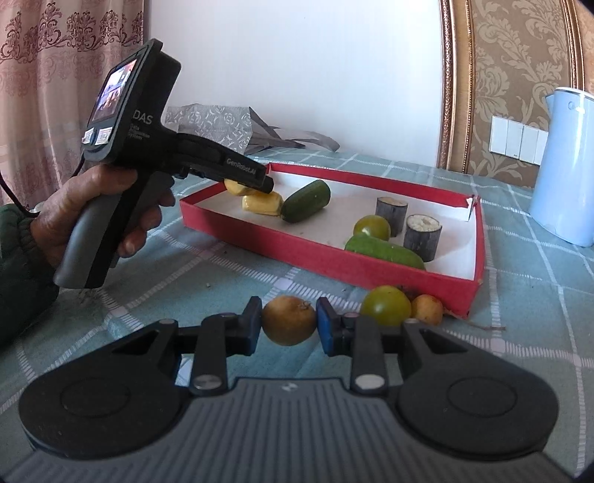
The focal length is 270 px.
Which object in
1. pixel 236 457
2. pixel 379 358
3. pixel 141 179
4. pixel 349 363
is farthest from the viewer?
pixel 141 179

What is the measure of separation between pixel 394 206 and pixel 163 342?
0.257m

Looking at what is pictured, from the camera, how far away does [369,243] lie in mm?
211

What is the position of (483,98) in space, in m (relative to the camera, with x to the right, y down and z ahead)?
(0.465, -0.327, 0.475)

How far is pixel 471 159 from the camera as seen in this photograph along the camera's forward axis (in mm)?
556

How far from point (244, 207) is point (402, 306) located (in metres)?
0.224

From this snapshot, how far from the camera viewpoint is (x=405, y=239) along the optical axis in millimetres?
245

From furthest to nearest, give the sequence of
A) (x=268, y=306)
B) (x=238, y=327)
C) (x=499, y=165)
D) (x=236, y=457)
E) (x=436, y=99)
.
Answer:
(x=436, y=99)
(x=499, y=165)
(x=268, y=306)
(x=238, y=327)
(x=236, y=457)

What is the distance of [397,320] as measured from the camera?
154 mm

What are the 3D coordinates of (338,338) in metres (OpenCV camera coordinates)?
(0.018, 0.037, 0.093)

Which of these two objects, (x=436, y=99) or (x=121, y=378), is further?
(x=436, y=99)

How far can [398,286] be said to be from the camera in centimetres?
18.8

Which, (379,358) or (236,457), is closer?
(236,457)

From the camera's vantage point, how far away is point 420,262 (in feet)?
0.651

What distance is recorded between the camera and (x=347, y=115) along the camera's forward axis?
0.760 meters

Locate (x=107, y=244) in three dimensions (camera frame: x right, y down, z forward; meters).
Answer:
(-0.138, 0.006, 0.180)

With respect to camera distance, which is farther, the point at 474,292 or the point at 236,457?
the point at 474,292

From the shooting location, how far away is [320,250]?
21.8 centimetres

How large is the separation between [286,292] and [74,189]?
0.185 m

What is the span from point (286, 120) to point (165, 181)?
74.8 centimetres

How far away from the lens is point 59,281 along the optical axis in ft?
0.511

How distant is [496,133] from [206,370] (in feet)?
2.396

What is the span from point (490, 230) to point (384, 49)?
60.4 cm
